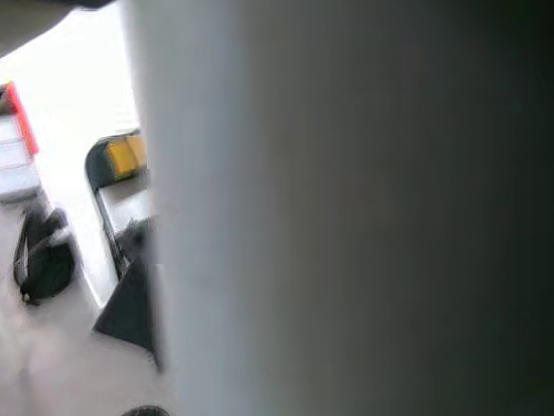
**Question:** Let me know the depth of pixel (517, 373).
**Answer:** 6.5 cm

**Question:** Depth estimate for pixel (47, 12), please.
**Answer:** 8.1 cm

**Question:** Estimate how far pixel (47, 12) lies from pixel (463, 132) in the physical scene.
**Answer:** 8.3 cm

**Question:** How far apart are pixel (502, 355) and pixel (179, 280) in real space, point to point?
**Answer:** 5.1 cm

